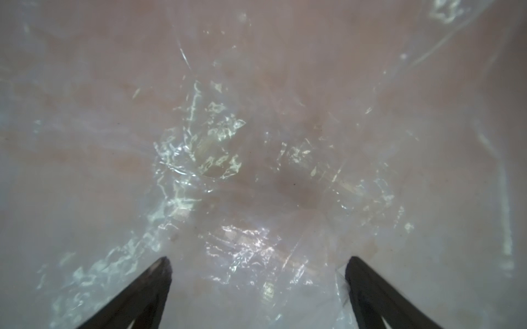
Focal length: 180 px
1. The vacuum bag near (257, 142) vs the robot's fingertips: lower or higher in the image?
Higher.
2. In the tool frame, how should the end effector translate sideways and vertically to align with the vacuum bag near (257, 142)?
Left 0.3 cm and up 4.8 cm.
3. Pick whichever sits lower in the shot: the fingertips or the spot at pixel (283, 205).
The fingertips.
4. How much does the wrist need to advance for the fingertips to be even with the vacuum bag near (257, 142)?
Roughly 4.0 cm.
